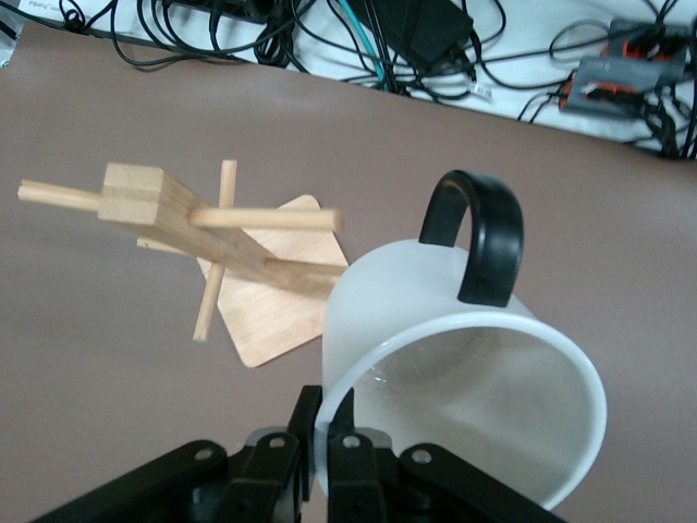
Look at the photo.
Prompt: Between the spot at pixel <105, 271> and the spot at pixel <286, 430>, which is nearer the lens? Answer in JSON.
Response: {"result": "spot at pixel <286, 430>"}

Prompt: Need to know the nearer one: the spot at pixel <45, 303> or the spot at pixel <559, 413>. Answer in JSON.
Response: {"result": "spot at pixel <559, 413>"}

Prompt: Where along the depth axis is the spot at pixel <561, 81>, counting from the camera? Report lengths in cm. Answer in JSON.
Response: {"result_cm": 54.5}

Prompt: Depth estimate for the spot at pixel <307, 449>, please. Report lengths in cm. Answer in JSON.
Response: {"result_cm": 12.6}

